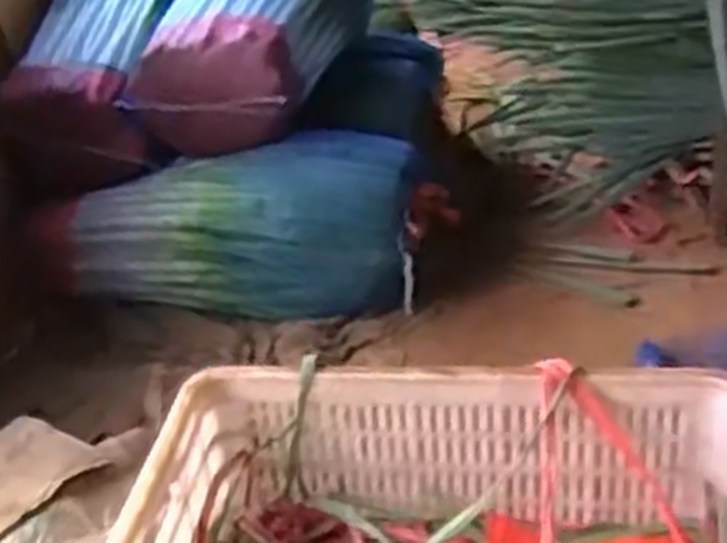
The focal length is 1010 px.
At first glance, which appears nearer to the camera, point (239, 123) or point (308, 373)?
point (308, 373)

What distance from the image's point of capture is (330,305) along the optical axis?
154.2cm

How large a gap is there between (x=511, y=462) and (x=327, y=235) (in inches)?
22.26

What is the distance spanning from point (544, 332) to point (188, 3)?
0.760 metres

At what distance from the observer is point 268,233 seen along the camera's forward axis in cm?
145.7

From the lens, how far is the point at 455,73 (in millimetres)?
2561

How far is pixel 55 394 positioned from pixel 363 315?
1.548ft

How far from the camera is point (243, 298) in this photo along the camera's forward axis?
4.962ft

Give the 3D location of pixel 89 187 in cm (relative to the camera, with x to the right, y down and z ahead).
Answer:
(-42.9, -13.2, 156.5)

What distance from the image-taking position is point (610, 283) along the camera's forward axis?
5.397ft

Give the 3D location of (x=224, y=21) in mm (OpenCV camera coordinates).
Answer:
(-205, -368, 1484)

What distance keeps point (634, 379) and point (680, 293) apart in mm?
707

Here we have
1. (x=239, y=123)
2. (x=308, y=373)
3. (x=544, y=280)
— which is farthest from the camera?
(x=544, y=280)

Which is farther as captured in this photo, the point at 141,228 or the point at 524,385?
the point at 141,228

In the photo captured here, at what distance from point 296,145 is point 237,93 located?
0.448 ft

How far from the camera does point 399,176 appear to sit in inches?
56.88

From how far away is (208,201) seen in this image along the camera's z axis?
1.527 meters

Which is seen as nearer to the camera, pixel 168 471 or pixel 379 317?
pixel 168 471

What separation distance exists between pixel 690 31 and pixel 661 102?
12.7 cm

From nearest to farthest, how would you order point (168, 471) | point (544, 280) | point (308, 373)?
point (168, 471), point (308, 373), point (544, 280)

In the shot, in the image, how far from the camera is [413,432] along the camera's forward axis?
38.90 inches

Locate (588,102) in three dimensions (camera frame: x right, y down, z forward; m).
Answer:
(0.375, -0.282, 1.723)

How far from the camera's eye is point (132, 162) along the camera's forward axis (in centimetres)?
156.9
